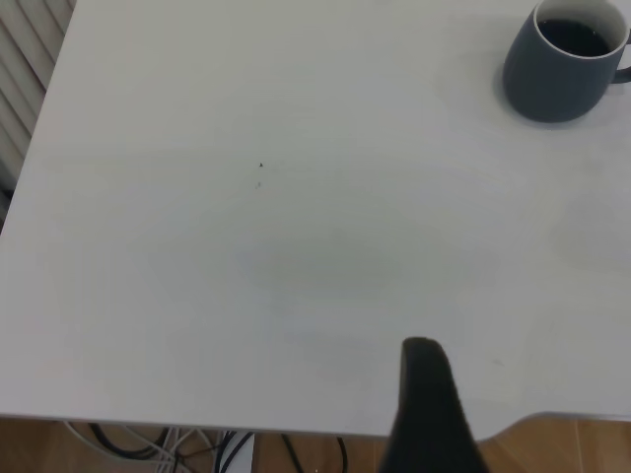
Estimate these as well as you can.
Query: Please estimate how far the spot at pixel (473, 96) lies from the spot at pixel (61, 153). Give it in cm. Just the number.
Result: 39.4
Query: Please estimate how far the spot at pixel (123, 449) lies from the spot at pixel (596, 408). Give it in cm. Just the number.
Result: 129.5
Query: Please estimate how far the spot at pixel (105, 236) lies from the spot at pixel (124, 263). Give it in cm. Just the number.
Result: 3.3
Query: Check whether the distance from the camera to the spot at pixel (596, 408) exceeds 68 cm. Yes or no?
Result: no
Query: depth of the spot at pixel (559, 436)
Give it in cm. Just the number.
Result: 142.9
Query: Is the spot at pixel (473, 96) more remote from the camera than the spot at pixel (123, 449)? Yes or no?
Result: no
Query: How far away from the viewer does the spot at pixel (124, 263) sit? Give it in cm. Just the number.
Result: 52.0
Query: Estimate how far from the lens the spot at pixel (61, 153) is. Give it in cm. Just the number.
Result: 56.9
